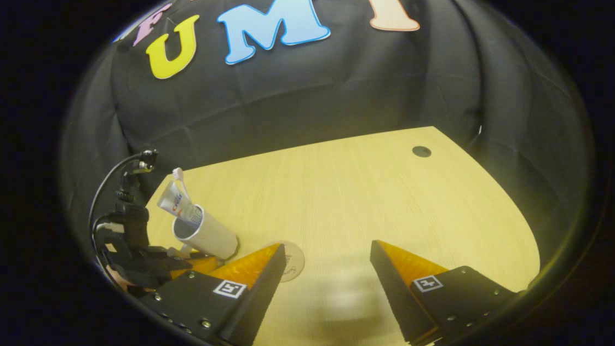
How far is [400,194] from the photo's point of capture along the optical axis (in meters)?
0.30

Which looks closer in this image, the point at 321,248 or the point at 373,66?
the point at 321,248

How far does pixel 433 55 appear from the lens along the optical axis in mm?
327

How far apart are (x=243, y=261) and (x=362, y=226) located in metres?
0.21

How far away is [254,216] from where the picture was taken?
326 millimetres

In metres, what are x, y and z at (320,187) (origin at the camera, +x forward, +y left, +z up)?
(0.365, -0.026, -0.034)

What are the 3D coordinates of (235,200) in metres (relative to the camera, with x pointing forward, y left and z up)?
(0.377, 0.166, -0.072)

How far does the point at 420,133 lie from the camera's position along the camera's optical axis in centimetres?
45.1

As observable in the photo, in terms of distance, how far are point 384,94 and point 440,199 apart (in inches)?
15.16

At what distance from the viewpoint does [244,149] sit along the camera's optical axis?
2.019 ft

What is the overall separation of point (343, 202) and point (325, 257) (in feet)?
0.40

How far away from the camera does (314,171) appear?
0.42 meters

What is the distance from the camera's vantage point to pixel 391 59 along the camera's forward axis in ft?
1.23

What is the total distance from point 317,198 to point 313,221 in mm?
62

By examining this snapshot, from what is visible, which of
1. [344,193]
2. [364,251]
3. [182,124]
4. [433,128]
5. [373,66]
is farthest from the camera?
[182,124]

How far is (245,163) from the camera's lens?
0.52 metres

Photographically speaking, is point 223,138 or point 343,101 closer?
point 343,101
